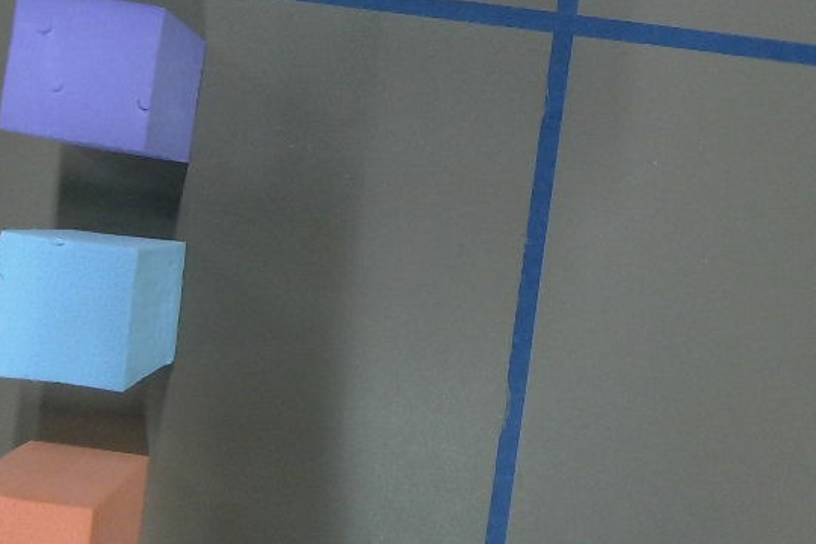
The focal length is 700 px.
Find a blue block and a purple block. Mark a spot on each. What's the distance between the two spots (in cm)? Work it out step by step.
Blue block: pixel (83, 313), depth: about 28.0 cm
Purple block: pixel (100, 71), depth: about 28.1 cm
Difference in the image plane: about 9.8 cm
Depth difference = 28.1 - 28.0 = 0.1 cm
Straight-line distance = sqrt(difference in the image plane^2 + depth difference^2) = sqrt(9.8^2 + 0.1^2) = 9.8 cm
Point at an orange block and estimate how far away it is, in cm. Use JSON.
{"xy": [44, 525], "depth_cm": 27.8}
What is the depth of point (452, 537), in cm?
35.3
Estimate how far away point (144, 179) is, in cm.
34.6
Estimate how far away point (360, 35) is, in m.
0.345
